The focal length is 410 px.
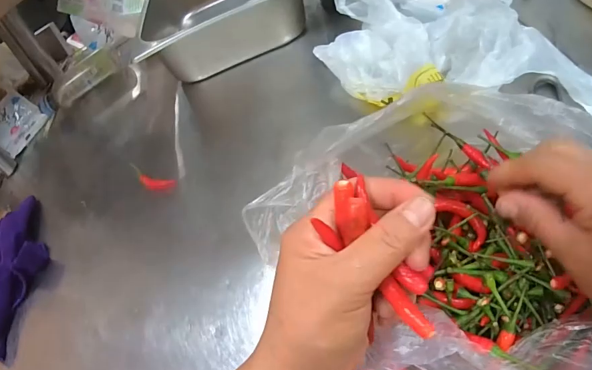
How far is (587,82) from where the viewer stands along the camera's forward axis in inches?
13.95

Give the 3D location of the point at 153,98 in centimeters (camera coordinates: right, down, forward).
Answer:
(-23.3, -14.3, 63.1)

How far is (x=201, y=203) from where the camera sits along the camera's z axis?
44.2 cm

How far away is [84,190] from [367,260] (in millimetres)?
486

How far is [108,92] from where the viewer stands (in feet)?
2.304

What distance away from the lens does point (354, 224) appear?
19.3cm

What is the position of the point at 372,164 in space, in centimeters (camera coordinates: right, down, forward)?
(6.3, -1.7, 33.9)

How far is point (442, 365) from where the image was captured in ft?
0.675

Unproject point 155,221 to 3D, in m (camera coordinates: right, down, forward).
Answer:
(-0.160, 0.038, 0.448)

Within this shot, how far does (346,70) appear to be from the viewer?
456 mm

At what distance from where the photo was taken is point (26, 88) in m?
0.840

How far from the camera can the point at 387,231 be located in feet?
0.598

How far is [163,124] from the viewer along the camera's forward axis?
22.20 inches
